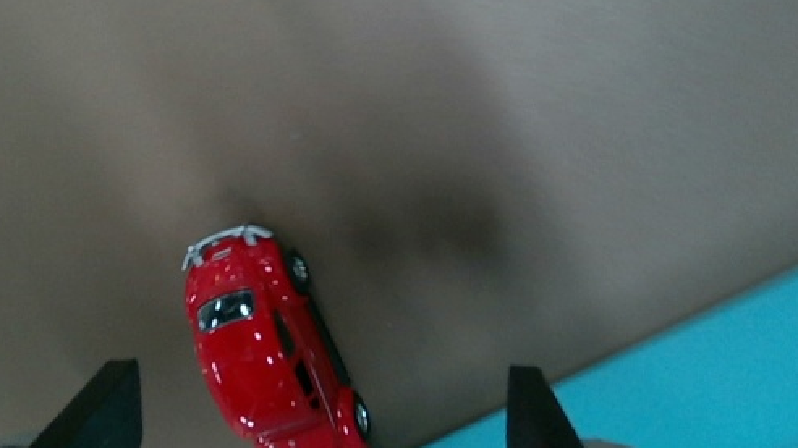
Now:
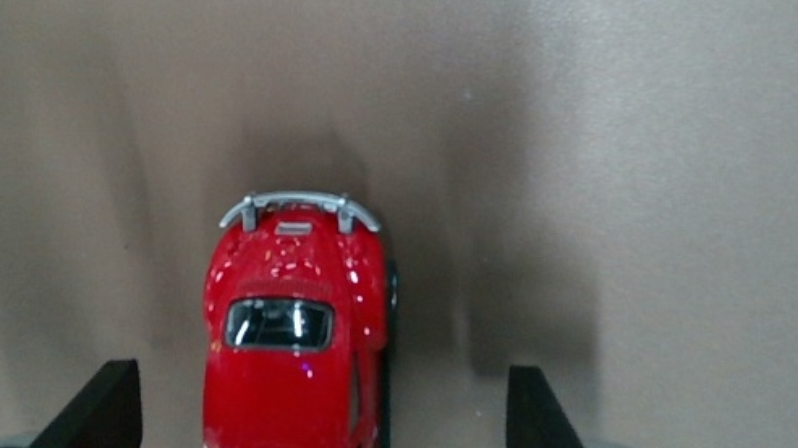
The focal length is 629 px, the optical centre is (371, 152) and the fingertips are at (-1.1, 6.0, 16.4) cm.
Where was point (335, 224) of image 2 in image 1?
[244, 242]
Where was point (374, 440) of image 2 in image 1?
[313, 355]
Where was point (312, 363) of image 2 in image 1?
[253, 326]
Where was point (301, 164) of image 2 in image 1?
[217, 212]
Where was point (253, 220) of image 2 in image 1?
[199, 258]
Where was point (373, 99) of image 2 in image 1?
[243, 160]
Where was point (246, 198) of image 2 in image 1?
[191, 247]
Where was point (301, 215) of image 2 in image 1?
[224, 245]
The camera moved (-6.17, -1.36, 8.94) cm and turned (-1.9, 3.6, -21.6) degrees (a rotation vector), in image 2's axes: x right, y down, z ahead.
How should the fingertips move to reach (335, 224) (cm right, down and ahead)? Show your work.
Match in image 1: (244, 242)
Lens distortion: small
With the camera's turn undone = (244, 242) rotated by (1.9, -3.6, 21.6) degrees = (183, 161)
Disparity in x = 183 - 335 = -152 px
Pixels from centre = 183 - 371 = -188 px
Depth = (focal length * move right - pixels from centre * move ahead) / disparity = (629 * (-6.17) - (-188) * 8.94) / (-152) = (-3880.93 - (-1680.72)) / (-152) = -2200.21 / (-152) = 14.5 cm
Right of the camera = (x - centre x) * depth / focal length = (335 - 371) * 14.5 / 629 = -0.8 cm
Down from the camera = (y - centre y) * depth / focal length = (224 - 152) * 14.5 / 629 = 1.7 cm
From the fingertips = (right, down, depth) - fingertips = (-0.8, 1.7, 14.5) - (-1.1, 6.0, 16.4) = (0.3, -4.3, -1.9) cm
Would the fingertips close on that exact spot? no
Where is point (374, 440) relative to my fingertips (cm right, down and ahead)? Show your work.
Match in image 1: (313, 355)
Lens distortion: small
With the camera's turn undone = (313, 355) rotated by (1.9, -3.6, 21.6) degrees = (207, 292)
Disparity in x = 207 - 374 = -167 px
Pixels from centre = 207 - 371 = -164 px
Depth = (focal length * move right - pixels from centre * move ahead) / disparity = (629 * (-6.17) - (-164) * 8.94) / (-167) = (-3880.93 - (-1466.16)) / (-167) = -2414.77 / (-167) = 14.5 cm
Right of the camera = (x - centre x) * depth / focal length = (374 - 371) * 14.5 / 629 = 0.1 cm
Down from the camera = (y - centre y) * depth / focal length = (440 - 152) * 14.5 / 629 = 6.6 cm
From the fingertips = (right, down, depth) - fingertips = (0.1, 6.6, 14.5) - (-1.1, 6.0, 16.4) = (1.2, 0.6, -1.9) cm
Would the fingertips close on that exact spot? yes
